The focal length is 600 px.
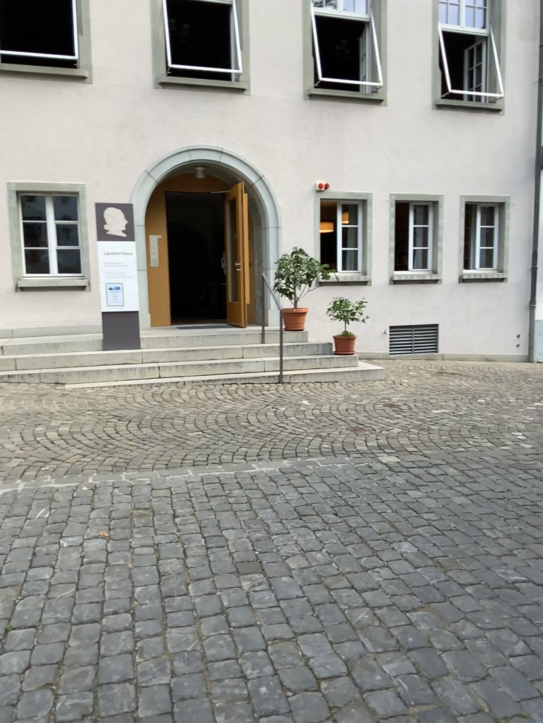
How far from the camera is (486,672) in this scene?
215 centimetres

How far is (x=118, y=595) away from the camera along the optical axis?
2.63 meters

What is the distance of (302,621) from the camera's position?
245 centimetres

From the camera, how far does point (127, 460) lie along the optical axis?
472 centimetres

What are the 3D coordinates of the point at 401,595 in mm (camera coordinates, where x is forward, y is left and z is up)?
(2668, -574, -1054)

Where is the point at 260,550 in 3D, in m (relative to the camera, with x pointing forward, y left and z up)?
(3.13, 0.06, -1.00)

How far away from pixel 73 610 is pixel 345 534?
4.96 feet

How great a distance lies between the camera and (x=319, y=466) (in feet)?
15.5

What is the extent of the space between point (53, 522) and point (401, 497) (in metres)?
2.20

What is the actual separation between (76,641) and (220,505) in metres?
1.57

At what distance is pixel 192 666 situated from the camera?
2.15m

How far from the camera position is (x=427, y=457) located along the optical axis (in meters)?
5.00

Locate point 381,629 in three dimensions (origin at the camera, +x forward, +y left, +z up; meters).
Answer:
(2.40, -0.44, -1.08)

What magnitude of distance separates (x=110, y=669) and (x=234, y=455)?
288 centimetres

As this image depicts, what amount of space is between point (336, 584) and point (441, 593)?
47 centimetres

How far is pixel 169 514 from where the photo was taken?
3.63 metres

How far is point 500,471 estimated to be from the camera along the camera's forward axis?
463 centimetres
